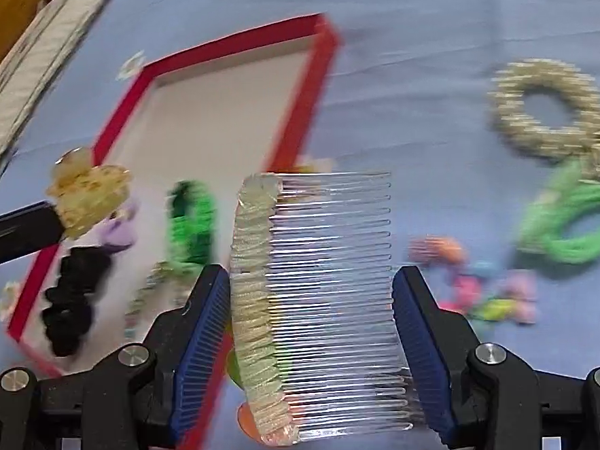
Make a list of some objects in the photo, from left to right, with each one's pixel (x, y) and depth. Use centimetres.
1. purple hair clip: [116, 234], 28.8 cm
2. colorful small hair clip: [429, 249], 17.1 cm
3. colorful small hair clip: [468, 289], 15.3 cm
4. colorful small hair clip: [481, 270], 15.5 cm
5. colorful small hair clip: [520, 285], 14.5 cm

